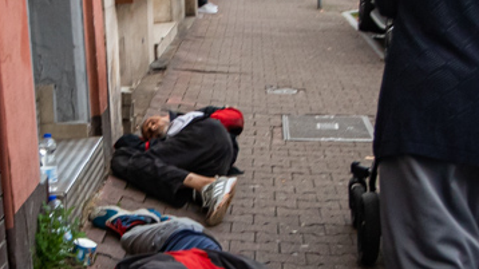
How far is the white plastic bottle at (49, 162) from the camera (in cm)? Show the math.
Opposite edges: (46, 133), (51, 196)
Real size: about 33.6 cm
Size in pixels = sqrt((51 - 46)^2 + (196 - 133)^2) = 63 px
Focal length: about 960 px
Distance from the camera = focal length * real size / size in pixels = 960 * 33.6 / 63 = 512.0 cm
